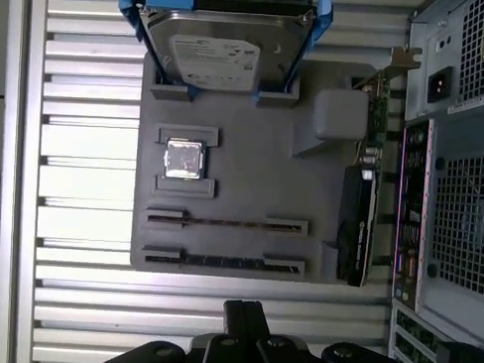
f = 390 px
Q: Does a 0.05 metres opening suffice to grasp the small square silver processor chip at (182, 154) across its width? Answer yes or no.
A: yes
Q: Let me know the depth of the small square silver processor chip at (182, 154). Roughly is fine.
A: approx. 35 centimetres
